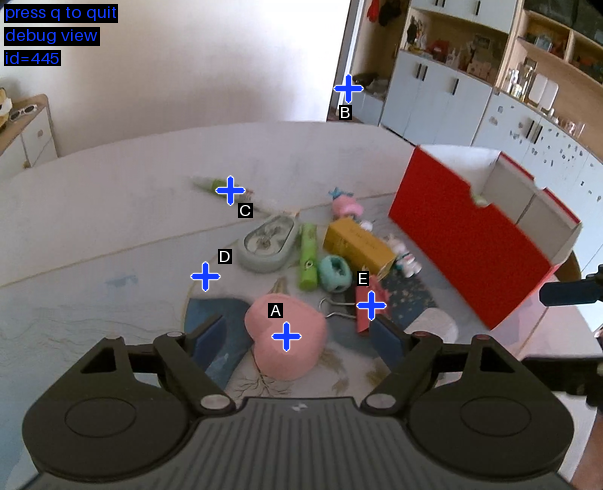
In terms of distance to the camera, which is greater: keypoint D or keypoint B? Keypoint B.
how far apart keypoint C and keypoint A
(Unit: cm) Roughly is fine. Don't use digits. Twenty centimetres.
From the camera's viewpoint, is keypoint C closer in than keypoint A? No.
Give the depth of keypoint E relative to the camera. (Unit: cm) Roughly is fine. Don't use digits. Twenty-three centimetres.
